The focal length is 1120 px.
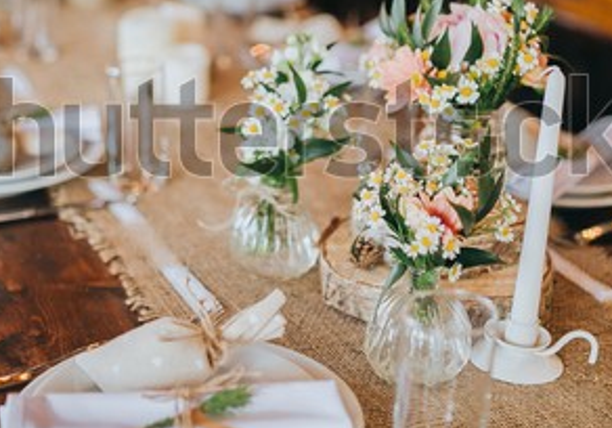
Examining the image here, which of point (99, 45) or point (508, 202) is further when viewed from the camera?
point (99, 45)

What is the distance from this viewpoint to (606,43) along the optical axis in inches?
149

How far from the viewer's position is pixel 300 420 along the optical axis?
3.72 feet

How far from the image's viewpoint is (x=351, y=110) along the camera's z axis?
7.38 feet

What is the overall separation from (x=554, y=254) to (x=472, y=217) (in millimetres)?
456

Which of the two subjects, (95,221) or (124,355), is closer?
(124,355)

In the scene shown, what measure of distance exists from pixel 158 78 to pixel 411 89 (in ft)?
2.87

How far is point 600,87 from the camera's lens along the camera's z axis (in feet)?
15.4

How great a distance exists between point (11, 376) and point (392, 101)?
1.85 ft

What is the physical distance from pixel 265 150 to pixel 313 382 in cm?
36

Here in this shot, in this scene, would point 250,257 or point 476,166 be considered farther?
point 250,257

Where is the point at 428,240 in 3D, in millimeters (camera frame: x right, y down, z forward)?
(128, 27, 1182)

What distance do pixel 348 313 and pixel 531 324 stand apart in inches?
9.4

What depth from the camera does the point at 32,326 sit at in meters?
1.41

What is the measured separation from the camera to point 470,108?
141cm

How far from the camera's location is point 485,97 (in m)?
1.39

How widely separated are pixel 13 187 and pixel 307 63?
58 centimetres

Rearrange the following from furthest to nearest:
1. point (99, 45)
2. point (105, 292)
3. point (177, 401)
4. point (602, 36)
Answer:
point (602, 36) → point (99, 45) → point (105, 292) → point (177, 401)

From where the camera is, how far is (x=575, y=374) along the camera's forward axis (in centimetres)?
134

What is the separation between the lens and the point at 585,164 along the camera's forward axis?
6.14ft

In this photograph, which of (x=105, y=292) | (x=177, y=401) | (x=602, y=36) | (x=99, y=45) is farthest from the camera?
(x=602, y=36)

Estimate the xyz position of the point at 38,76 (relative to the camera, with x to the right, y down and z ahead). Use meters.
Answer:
(-0.57, -0.29, 2.37)

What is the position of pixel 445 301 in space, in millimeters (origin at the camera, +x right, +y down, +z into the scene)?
(154, 95, 1248)
